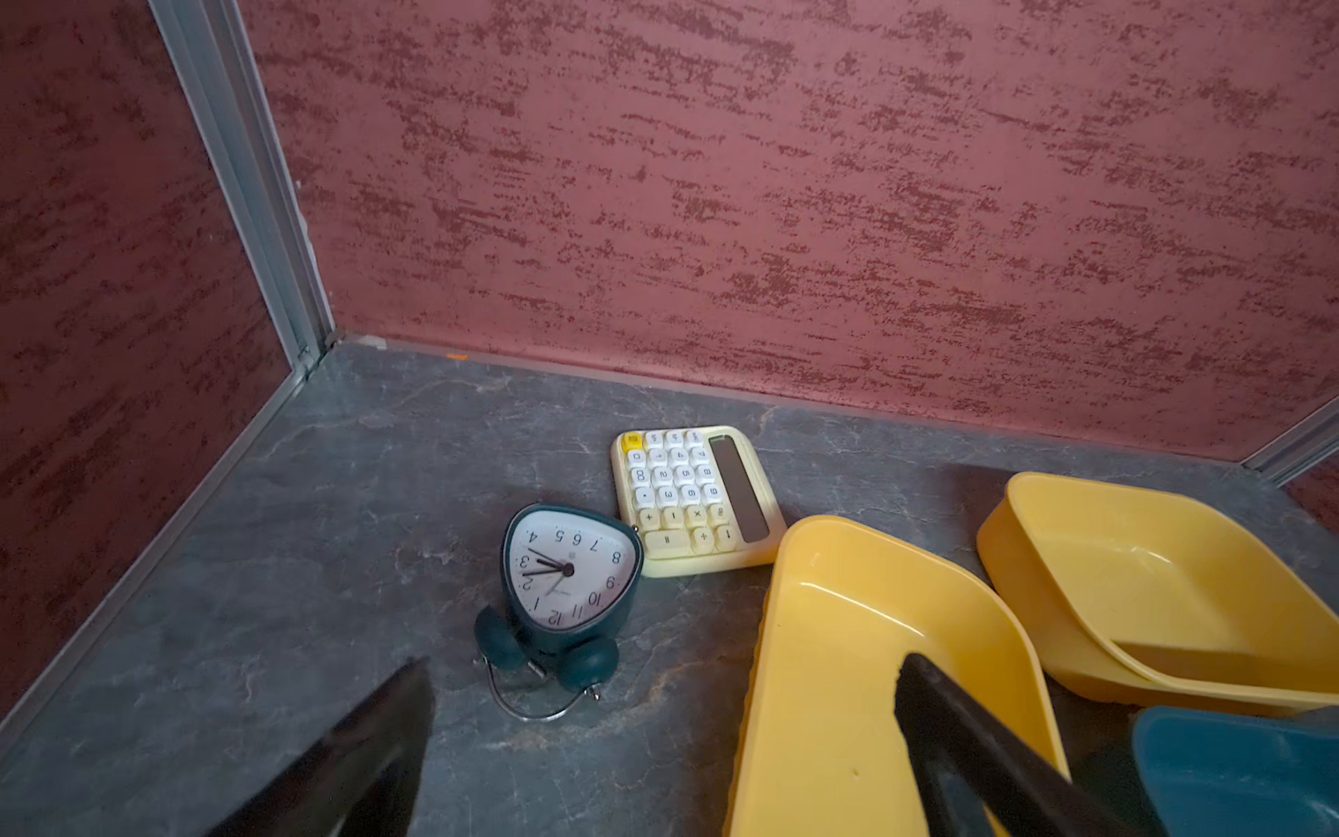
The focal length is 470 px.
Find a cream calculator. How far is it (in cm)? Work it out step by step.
Position in the image: (690, 480)
Edges: (620, 509), (769, 486)
Size in the image = √((769 − 620)² + (509 − 486)²) = 151 px
Physical size ≈ 12.6 cm
Depth = focal length × physical size ÷ size in the image = 470 × 12.6 ÷ 151 = 39.2 cm
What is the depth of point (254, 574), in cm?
29.2
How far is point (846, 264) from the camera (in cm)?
44.6
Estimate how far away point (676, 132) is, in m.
0.371
